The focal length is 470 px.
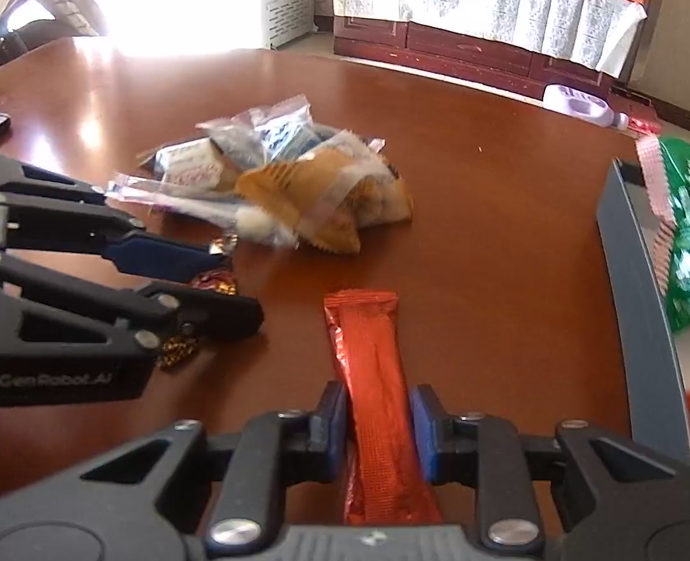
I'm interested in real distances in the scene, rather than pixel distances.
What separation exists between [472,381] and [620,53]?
69.38 inches

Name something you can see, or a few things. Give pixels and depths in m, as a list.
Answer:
- long orange snack bar (372, 372): 0.147 m

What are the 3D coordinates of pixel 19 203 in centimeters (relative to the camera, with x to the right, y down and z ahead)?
(-12.4, -2.9, 14.7)

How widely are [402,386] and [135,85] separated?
44.8 centimetres

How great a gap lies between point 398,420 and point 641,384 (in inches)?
4.41

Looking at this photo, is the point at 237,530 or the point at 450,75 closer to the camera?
the point at 237,530

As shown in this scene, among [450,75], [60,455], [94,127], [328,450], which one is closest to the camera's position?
[328,450]

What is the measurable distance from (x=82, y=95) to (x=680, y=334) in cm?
55.4

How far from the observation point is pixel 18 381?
99 millimetres

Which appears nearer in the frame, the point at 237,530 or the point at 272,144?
the point at 237,530

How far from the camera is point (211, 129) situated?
0.892ft

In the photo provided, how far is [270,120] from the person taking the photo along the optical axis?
11.49 inches

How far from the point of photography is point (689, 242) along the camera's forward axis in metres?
0.183

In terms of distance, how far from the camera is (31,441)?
15.5 cm

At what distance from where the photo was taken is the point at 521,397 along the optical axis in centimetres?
18.1

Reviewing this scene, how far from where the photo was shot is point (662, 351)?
0.150 m

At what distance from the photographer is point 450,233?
25.9 cm

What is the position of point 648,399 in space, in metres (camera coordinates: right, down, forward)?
(0.119, 0.047, 0.154)
